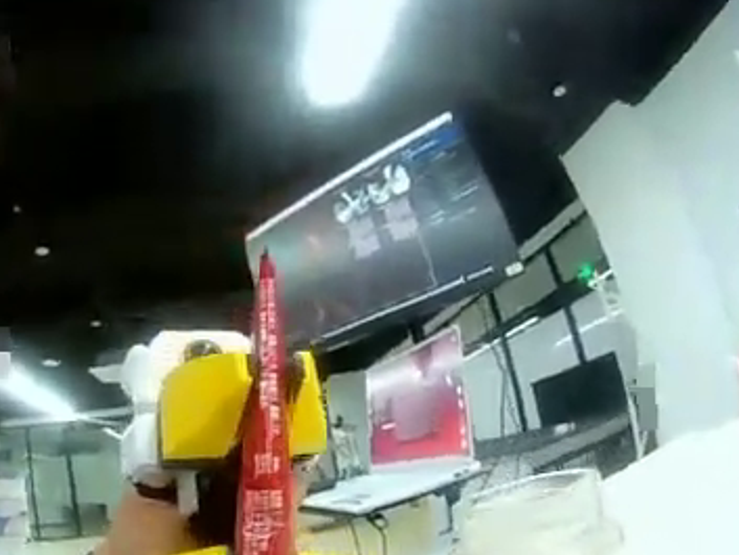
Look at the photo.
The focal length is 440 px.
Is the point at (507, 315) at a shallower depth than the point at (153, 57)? No.
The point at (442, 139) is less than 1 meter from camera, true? Yes.
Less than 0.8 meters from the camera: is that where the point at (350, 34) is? No.
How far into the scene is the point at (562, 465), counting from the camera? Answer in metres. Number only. 2.12
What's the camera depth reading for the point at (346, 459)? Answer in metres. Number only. 4.93
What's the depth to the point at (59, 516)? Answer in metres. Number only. 3.88
